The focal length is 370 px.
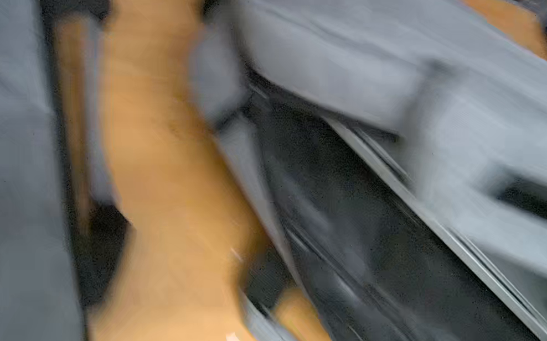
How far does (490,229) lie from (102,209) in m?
0.20

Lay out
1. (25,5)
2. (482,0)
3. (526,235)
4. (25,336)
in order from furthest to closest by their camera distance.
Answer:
(482,0) → (25,5) → (526,235) → (25,336)

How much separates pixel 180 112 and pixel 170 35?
0.06 metres

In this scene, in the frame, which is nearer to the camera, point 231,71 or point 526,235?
point 526,235

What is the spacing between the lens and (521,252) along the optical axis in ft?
0.56

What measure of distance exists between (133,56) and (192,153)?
0.08 meters

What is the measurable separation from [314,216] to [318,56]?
0.281ft

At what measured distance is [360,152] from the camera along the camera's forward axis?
194mm

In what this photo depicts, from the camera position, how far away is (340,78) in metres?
0.18

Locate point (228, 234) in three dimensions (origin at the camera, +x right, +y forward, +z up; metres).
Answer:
(-0.032, 0.260, -0.043)

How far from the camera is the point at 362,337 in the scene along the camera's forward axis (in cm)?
23.4

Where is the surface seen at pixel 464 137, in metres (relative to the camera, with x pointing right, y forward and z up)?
(0.076, 0.161, 0.011)

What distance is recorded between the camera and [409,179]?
0.570 ft

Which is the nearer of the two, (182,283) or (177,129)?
(182,283)

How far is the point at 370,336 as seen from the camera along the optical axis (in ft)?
0.77

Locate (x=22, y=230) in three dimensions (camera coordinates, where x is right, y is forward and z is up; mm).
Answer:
(-118, 162, -26)

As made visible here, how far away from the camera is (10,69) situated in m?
0.19

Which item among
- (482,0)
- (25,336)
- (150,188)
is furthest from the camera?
(482,0)

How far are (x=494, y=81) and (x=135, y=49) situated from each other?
227 millimetres

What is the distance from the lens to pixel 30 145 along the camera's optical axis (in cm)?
17.9

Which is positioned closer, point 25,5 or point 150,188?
point 25,5

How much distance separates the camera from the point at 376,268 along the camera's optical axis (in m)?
0.23

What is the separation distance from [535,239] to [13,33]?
26.7cm
